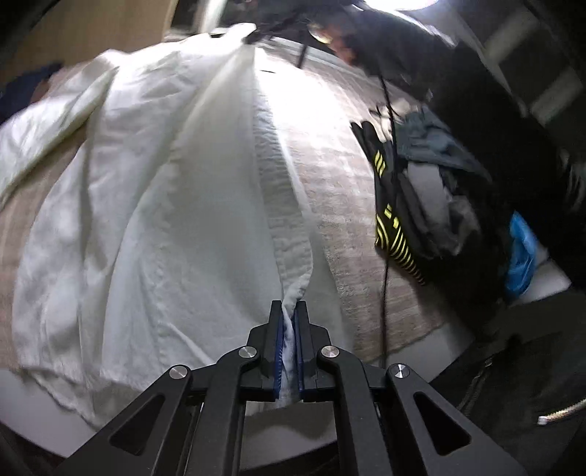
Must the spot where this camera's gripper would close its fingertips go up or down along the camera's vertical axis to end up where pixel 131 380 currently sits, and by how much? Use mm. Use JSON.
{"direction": "down", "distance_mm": 52}

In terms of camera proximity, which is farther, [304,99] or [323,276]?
[304,99]

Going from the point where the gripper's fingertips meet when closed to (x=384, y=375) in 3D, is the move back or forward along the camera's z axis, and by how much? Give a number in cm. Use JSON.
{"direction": "back", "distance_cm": 6.7}

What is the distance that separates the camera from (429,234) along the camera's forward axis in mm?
253

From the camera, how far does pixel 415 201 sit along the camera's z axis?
0.28m

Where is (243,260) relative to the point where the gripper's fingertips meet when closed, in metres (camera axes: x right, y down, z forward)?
(-0.033, -0.026, 0.025)

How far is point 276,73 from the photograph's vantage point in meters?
0.33

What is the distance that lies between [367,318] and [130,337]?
20.3 cm

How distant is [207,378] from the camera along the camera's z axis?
0.06 metres

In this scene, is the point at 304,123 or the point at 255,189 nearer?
the point at 255,189

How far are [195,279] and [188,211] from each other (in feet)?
0.17

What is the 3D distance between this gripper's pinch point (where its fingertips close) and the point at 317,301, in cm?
4.5

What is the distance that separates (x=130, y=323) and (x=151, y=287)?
30 mm

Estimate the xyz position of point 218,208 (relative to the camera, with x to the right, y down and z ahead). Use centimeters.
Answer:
(-5.5, -3.0, 16.5)

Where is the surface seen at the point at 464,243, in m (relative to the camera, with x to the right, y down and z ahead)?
(0.230, -0.006, 0.233)

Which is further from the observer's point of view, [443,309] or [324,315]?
[443,309]

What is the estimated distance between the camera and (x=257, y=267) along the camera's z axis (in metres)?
0.16

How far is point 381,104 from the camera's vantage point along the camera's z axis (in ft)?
1.51

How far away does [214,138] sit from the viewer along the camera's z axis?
0.19m

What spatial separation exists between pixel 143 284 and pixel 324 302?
0.442 feet

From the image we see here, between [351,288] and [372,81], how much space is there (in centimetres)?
69.9

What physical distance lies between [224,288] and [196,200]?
0.07m

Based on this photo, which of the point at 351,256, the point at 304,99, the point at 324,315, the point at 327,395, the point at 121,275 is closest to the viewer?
the point at 327,395

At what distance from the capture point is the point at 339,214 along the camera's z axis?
0.24m

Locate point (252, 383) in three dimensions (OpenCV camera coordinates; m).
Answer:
(-0.012, 0.043, 0.062)

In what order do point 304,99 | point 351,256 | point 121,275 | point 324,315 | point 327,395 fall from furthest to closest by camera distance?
point 304,99
point 351,256
point 324,315
point 121,275
point 327,395

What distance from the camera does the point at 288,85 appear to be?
31.8cm
